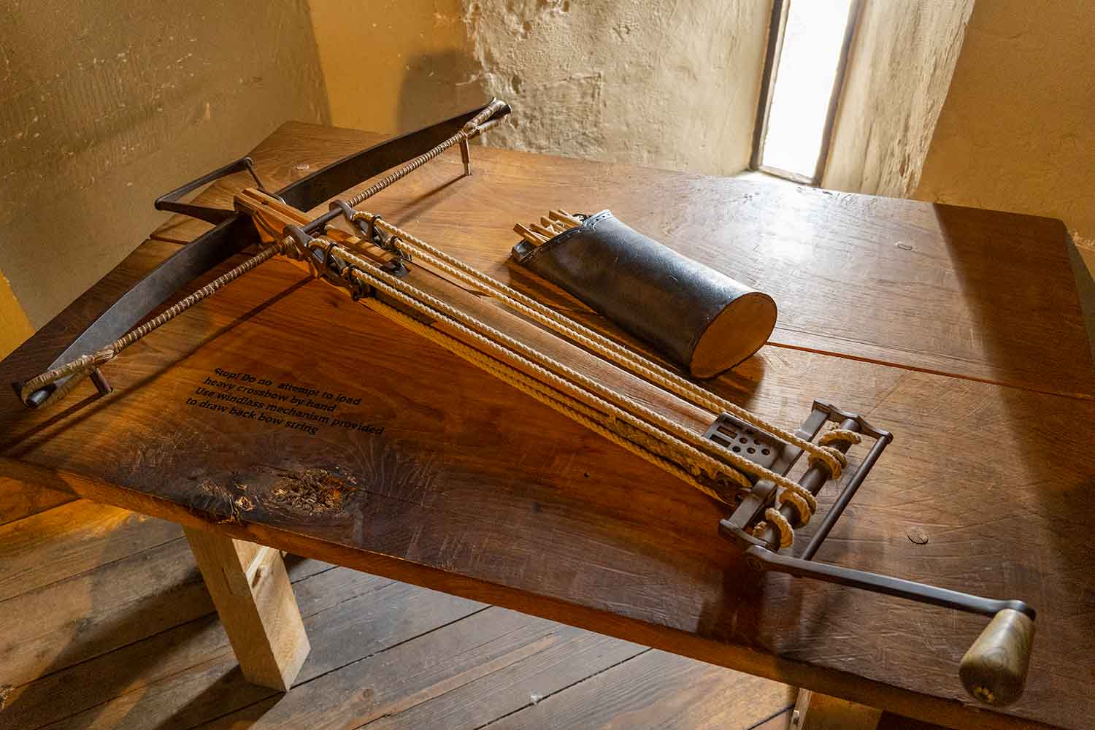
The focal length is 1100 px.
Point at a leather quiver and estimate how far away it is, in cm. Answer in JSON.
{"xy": [655, 293], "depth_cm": 135.5}
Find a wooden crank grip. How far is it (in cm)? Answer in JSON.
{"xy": [999, 659], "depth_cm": 91.3}
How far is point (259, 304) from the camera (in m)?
1.496
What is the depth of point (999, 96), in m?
1.722
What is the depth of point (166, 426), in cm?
131.3
